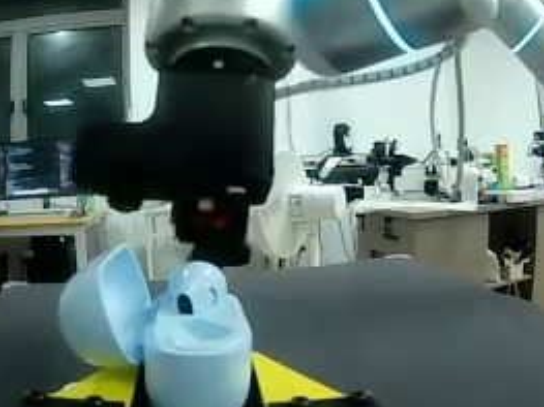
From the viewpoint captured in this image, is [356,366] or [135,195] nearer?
[135,195]

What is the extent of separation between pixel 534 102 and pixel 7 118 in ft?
13.89

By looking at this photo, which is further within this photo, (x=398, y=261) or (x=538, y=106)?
(x=538, y=106)

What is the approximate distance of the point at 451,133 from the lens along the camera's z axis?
3.02 m

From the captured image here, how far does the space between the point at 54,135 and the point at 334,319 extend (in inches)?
107.57

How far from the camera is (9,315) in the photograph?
468 mm

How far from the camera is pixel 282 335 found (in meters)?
0.43

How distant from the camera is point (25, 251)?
1950 millimetres

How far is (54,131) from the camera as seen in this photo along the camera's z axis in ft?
8.71

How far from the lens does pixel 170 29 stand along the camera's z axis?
22.3 cm

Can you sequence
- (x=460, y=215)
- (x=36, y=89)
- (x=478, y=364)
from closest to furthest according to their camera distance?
(x=478, y=364) → (x=460, y=215) → (x=36, y=89)

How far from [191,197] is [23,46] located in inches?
120.79

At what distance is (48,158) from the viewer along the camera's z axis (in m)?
2.20

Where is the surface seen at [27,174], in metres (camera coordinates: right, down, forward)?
(-1.355, -0.160, 2.158)

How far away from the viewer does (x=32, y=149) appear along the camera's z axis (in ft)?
7.10

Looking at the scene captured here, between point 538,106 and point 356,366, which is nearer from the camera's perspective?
point 356,366

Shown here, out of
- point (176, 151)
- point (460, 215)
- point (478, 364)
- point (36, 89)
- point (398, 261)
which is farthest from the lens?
point (36, 89)

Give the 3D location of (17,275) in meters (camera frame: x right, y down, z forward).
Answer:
(-1.277, 0.382, 1.920)

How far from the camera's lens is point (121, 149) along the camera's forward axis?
212mm

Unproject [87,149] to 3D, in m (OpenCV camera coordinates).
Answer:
(-0.096, -0.028, 0.213)

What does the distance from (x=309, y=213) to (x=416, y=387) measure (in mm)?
962

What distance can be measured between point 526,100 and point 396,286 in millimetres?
3512

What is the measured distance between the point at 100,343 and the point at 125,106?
9.345 ft
